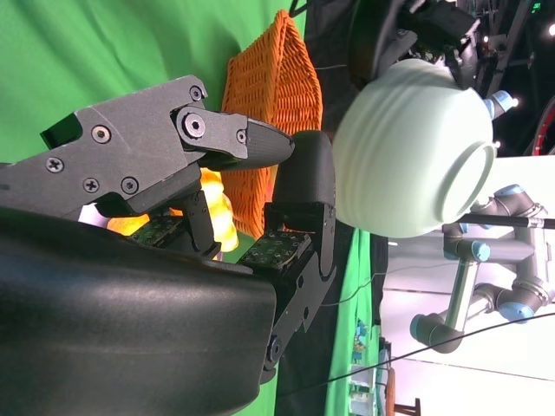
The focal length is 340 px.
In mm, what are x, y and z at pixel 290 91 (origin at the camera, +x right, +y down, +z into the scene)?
(15, -183, 533)

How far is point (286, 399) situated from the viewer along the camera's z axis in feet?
2.612

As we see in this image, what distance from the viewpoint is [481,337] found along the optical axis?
5.391 feet

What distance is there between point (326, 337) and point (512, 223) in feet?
1.686

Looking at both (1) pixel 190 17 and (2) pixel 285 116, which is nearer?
(1) pixel 190 17

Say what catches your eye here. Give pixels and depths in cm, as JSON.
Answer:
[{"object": "lifted bowl", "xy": [408, 148], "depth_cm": 29.0}, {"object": "basket", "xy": [269, 96], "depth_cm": 35.9}]

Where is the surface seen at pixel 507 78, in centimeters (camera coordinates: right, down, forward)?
(314.4, -179.3, 463.8)

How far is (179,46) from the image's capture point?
34.4 cm

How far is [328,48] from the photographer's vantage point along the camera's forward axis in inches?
41.98

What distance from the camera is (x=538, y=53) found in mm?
4334

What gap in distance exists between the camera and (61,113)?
222 millimetres

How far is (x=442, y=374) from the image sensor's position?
1652 millimetres

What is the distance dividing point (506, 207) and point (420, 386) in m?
0.963

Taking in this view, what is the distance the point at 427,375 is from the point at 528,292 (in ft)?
2.094

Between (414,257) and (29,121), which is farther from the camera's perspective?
(414,257)

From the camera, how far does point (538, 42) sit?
429.5cm

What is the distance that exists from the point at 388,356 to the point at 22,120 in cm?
159.4

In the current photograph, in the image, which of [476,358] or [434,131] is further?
[476,358]
